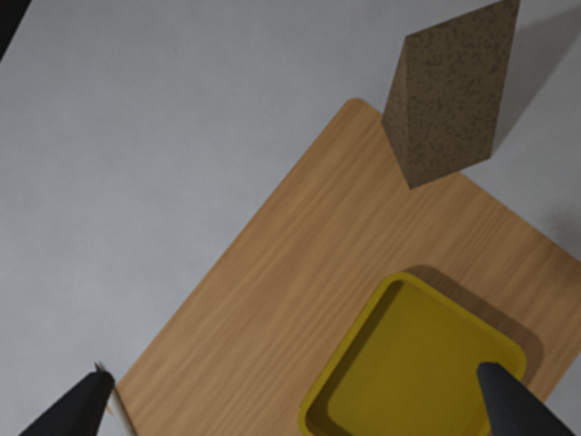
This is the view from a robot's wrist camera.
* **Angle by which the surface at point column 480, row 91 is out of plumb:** 27 degrees
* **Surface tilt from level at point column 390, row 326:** 0 degrees
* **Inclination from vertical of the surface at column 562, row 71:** 90 degrees
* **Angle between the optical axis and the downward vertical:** 12 degrees
